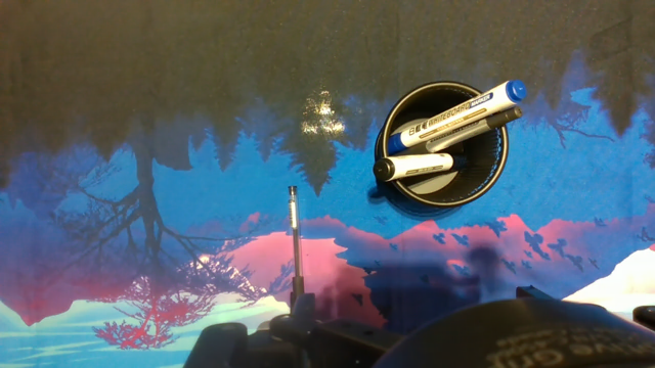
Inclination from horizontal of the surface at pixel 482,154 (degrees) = 89 deg
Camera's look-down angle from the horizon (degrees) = 89 deg
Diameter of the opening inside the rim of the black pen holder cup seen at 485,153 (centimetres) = 8.4 cm
